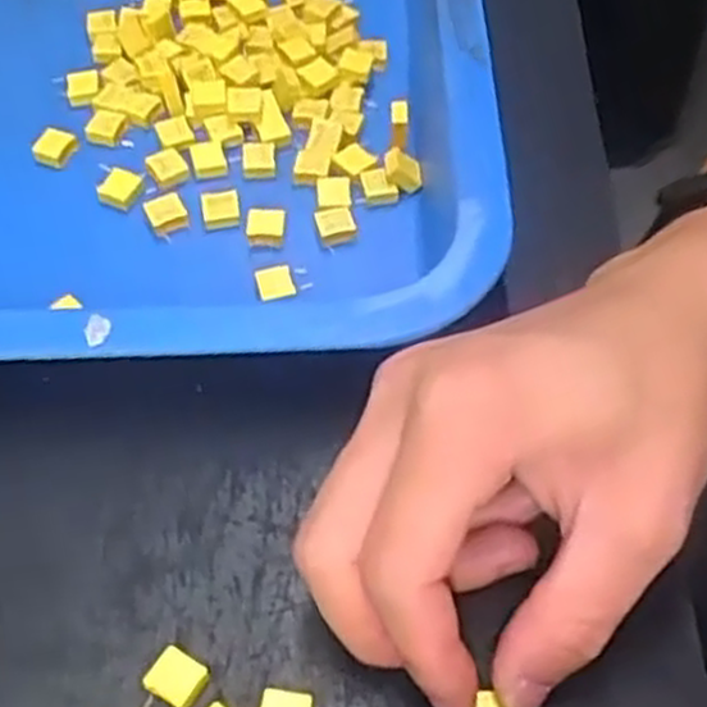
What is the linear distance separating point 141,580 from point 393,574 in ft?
0.287

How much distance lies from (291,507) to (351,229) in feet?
0.350

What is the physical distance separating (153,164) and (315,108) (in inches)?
2.67

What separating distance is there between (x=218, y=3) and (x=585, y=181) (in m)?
0.984

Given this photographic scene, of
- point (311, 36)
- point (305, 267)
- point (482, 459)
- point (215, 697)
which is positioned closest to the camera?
point (482, 459)

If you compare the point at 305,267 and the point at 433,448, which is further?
the point at 305,267

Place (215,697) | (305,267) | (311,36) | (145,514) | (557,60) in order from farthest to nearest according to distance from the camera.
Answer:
(557,60), (311,36), (305,267), (145,514), (215,697)

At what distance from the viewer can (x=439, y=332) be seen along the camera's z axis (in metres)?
0.288

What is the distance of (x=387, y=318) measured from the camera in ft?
0.946

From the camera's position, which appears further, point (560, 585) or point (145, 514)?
point (145, 514)

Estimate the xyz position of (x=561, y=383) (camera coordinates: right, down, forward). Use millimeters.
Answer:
(50, 7, 236)

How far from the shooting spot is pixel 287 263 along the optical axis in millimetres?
340

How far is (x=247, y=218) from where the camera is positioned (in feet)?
1.156

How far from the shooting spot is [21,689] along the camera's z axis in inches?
10.36

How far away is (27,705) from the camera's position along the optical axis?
0.261 metres

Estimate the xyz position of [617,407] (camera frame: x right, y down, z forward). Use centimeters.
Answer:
(6.4, 1.3, 23.8)

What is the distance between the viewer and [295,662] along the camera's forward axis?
26.6 cm

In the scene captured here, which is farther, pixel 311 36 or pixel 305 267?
pixel 311 36

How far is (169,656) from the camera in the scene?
26.3 cm

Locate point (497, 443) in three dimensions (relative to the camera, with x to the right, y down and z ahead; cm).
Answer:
(3.4, 2.1, 23.0)

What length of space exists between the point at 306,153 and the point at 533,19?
858 millimetres

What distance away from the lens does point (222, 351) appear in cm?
28.6

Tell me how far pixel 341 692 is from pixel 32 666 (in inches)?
3.33
